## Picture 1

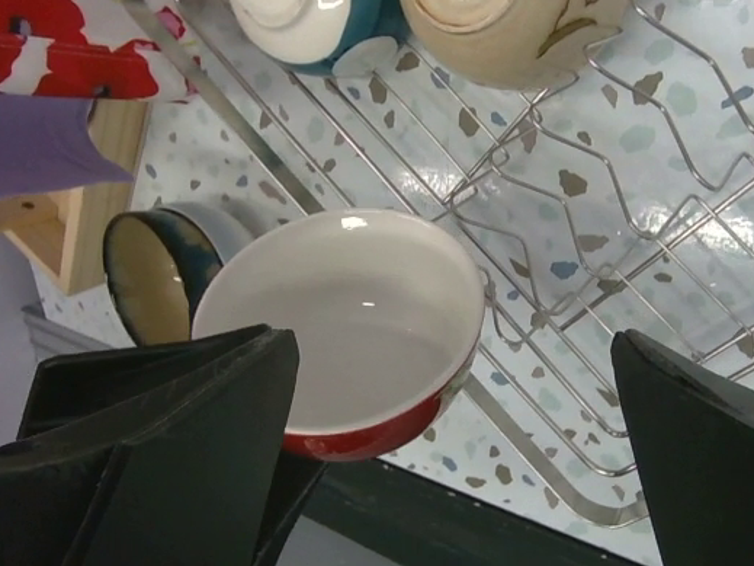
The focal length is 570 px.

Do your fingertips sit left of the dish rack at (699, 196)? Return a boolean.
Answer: true
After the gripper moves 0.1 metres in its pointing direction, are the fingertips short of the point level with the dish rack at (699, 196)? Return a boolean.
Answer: true
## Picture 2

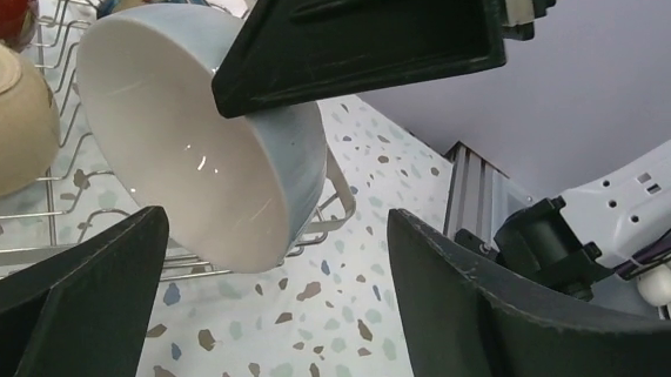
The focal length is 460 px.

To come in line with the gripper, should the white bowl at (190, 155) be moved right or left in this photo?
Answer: right
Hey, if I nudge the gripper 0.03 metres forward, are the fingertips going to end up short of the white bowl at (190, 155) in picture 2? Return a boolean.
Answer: true
